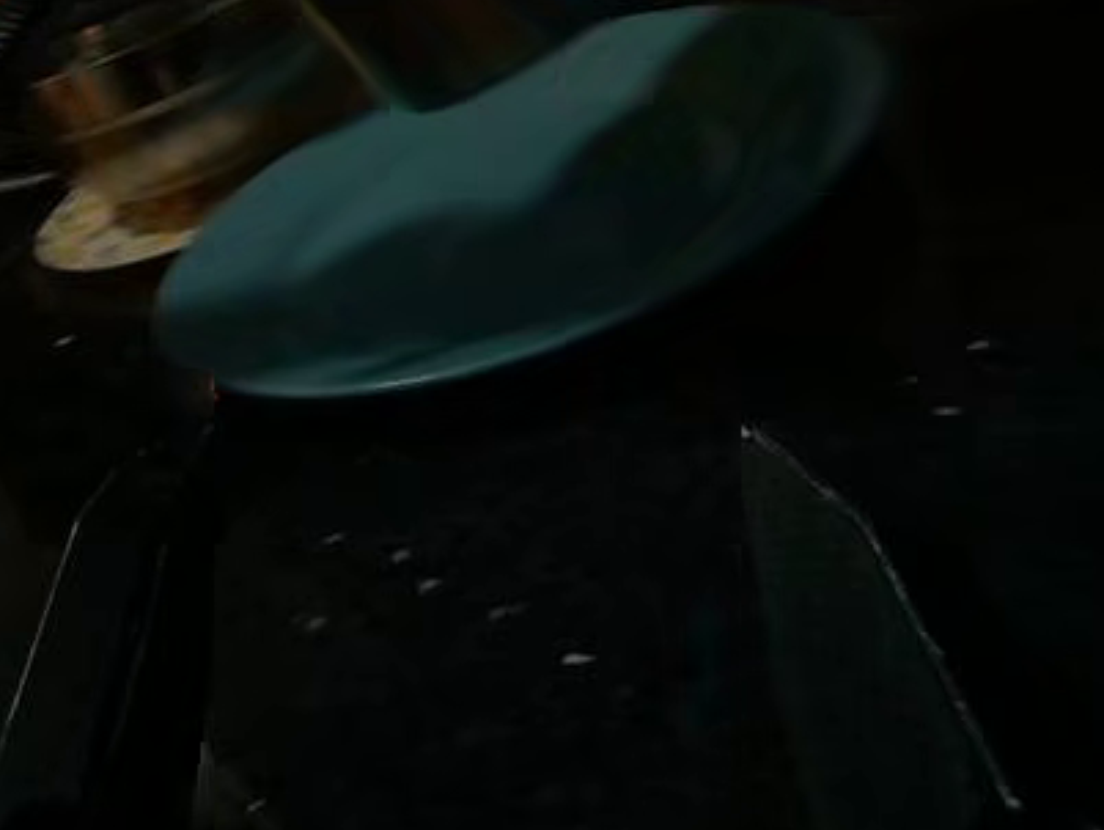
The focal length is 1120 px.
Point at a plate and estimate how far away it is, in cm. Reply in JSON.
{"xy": [418, 248], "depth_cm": 33.4}
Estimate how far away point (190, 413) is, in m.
0.331
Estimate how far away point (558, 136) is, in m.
0.349
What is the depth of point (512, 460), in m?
0.232
